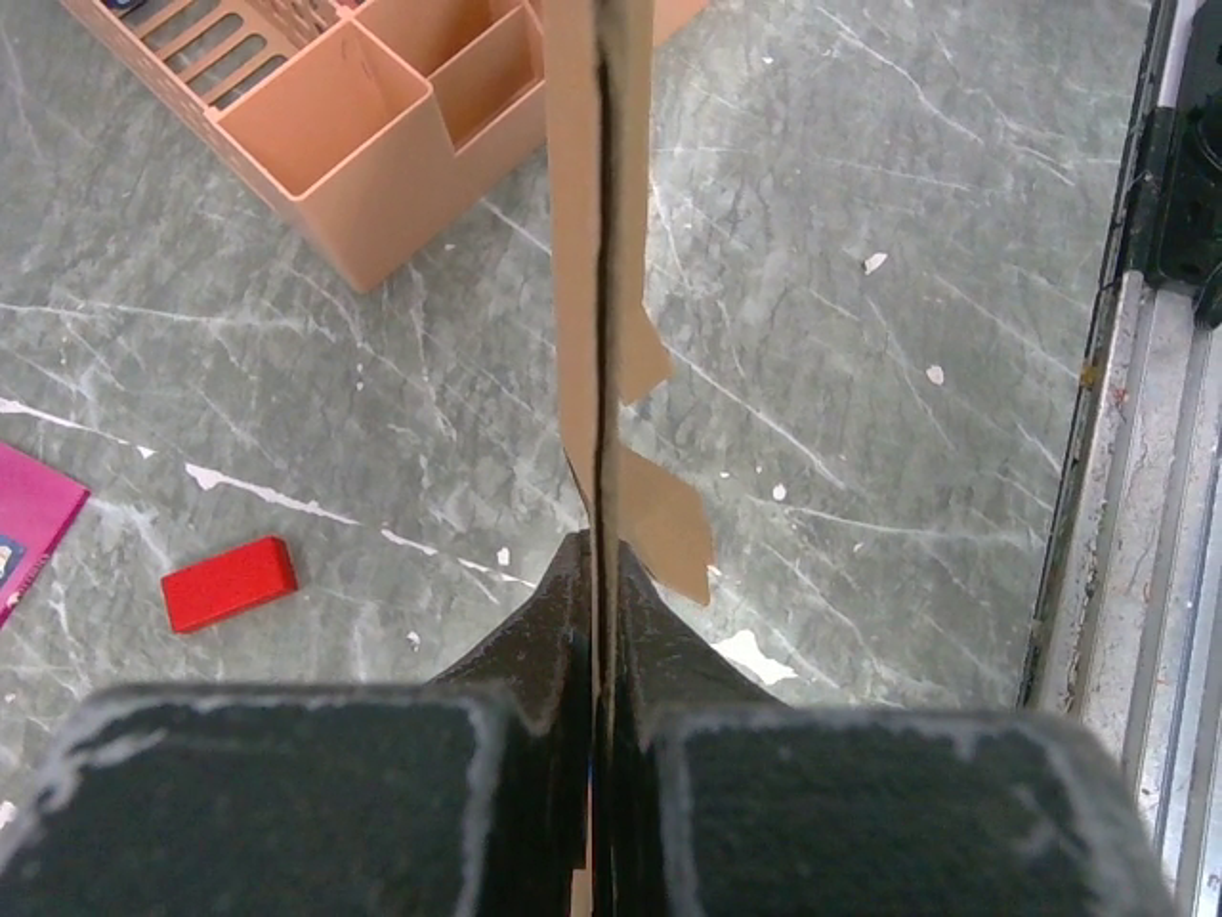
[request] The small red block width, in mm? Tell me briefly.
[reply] 30mm wide.
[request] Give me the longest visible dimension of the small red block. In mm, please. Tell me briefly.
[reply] Estimated 61mm.
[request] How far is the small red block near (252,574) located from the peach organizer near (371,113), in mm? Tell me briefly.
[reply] Around 246mm.
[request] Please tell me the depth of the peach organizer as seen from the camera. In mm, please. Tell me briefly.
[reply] Depth: 394mm.
